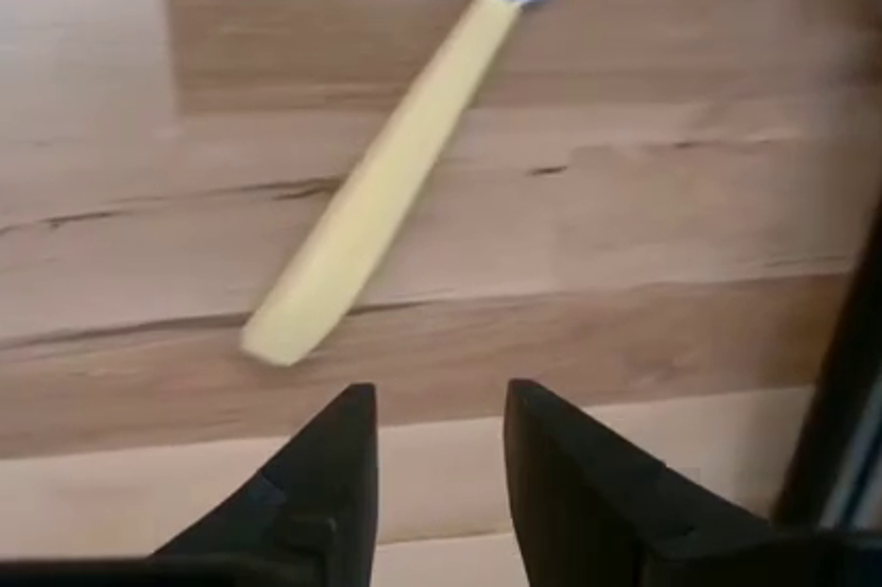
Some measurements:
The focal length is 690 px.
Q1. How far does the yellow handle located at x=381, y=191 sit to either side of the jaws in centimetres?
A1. The horizontal offset in the image from the tool tip to the yellow handle located at x=381, y=191 is 0.7 cm left.

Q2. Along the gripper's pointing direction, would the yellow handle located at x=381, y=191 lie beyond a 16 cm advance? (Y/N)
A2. N

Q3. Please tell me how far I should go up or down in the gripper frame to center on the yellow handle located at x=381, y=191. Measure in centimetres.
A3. According to the wrist camera, the yellow handle located at x=381, y=191 sits relative to the claw's center line at 1.7 cm up.

